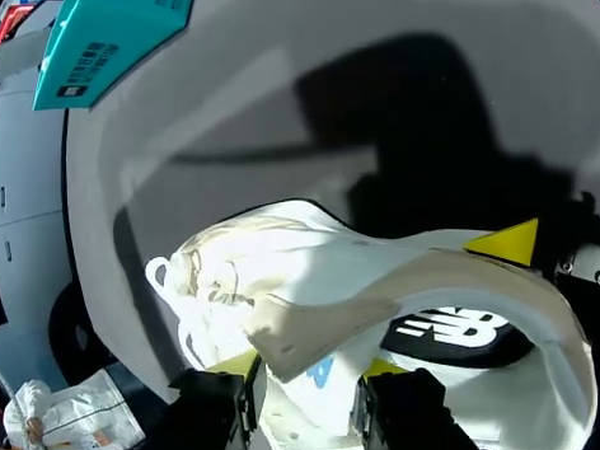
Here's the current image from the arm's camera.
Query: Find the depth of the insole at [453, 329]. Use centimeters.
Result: 11.3 centimeters.
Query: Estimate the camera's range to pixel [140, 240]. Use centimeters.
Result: 32.3 centimeters.
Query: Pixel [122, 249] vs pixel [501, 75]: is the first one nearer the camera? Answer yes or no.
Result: No.
